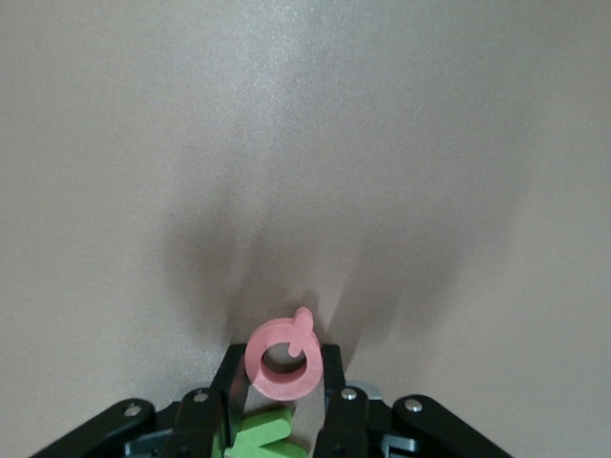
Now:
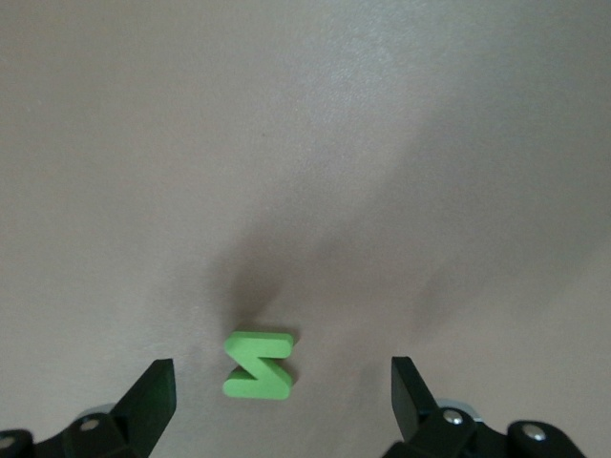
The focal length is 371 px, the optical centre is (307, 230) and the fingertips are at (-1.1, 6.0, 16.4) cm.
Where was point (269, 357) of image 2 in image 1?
[271, 442]
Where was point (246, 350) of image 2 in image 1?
[244, 444]
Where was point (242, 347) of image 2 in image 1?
[239, 443]
